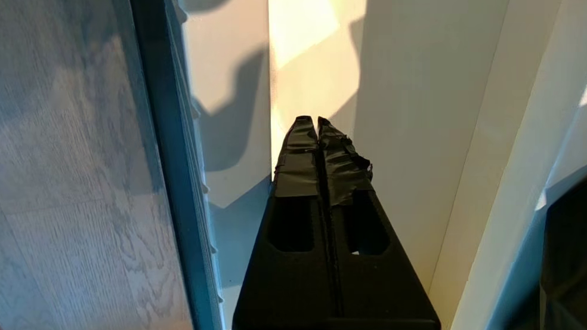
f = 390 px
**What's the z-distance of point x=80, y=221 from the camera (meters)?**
Around 0.551 meters.

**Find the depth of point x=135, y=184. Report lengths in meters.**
Roughly 0.549 meters from the viewpoint.

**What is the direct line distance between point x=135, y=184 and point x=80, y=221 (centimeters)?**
I get 10.0 centimeters.

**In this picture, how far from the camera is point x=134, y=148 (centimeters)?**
Roughly 52.1 centimeters from the viewpoint.

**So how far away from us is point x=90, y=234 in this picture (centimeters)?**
Close to 56.8 centimeters.

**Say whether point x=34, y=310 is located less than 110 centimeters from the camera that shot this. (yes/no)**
yes

